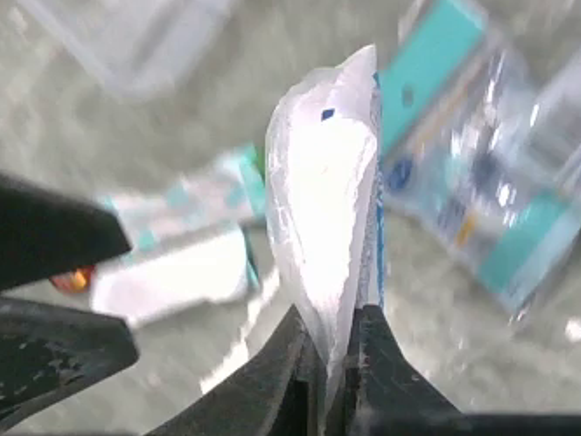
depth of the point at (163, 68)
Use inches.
12.9 inches

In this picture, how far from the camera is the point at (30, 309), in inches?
6.1 inches

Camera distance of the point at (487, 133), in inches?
9.7 inches

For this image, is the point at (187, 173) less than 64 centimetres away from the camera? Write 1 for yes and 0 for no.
1

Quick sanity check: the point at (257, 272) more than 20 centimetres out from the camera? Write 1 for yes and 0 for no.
1

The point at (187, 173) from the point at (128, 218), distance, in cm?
3.5 centimetres

